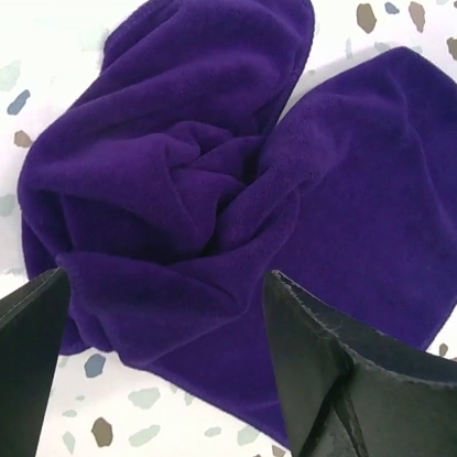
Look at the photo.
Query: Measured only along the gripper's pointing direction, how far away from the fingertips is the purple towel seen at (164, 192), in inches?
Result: ~2.4 in
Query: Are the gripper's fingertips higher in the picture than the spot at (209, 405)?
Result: yes
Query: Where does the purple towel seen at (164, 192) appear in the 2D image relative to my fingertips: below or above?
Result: above
